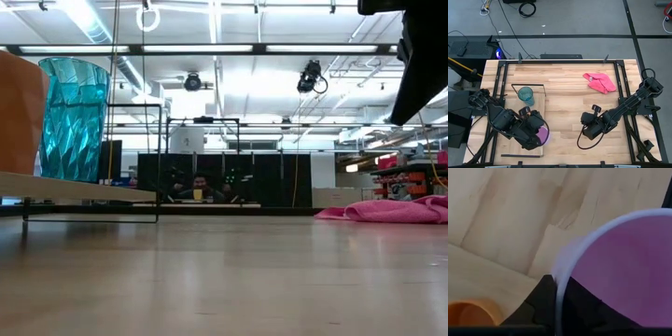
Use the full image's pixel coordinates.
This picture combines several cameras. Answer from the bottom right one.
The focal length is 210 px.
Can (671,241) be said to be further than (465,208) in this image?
No

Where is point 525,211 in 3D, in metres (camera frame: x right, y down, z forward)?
(-0.067, -0.078, 0.398)

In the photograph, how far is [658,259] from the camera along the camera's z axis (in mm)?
136

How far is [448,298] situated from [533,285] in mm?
142

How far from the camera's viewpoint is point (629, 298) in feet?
0.52

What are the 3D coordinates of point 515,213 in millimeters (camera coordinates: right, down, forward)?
(-87, -73, 395)

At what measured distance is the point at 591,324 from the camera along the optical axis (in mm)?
61

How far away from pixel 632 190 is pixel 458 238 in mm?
355

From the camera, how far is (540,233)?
1.308 ft

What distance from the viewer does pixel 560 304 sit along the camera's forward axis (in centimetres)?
8.6

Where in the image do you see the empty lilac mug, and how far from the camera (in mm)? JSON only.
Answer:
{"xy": [651, 287], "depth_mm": 147}

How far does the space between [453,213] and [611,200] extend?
0.31 m

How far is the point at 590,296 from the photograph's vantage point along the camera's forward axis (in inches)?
3.15

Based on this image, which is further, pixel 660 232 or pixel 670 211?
pixel 660 232

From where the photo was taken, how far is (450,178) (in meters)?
0.38

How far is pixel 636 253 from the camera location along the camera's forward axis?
0.481ft

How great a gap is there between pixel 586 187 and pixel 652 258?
0.31 m

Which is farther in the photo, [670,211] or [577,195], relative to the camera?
[577,195]
